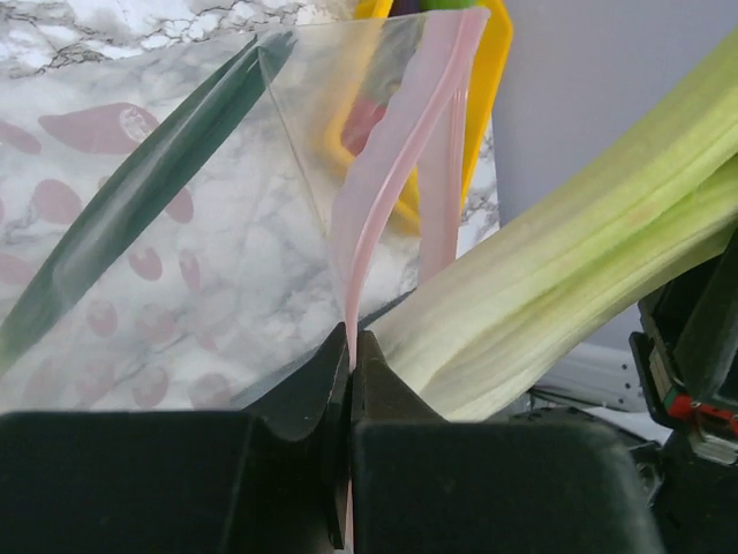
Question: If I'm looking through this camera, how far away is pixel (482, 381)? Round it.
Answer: Approximately 0.14 m

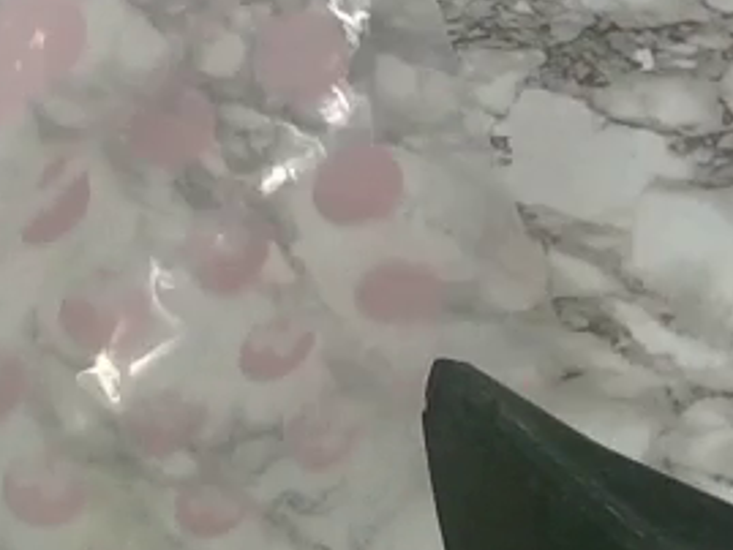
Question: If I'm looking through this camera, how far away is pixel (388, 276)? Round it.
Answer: Approximately 0.41 m

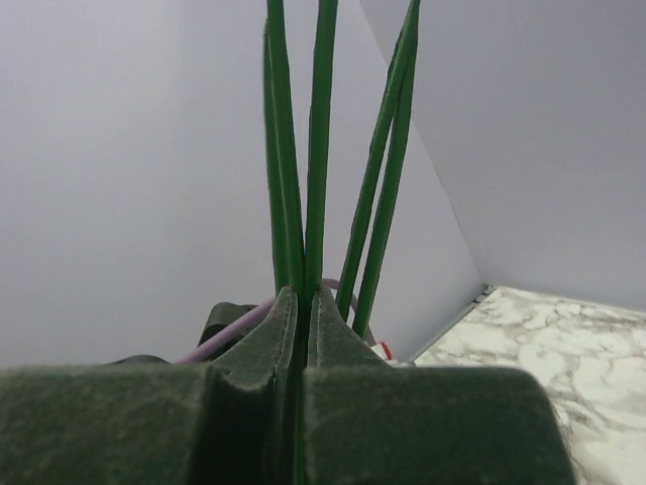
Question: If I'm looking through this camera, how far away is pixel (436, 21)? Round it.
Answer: Approximately 0.64 m

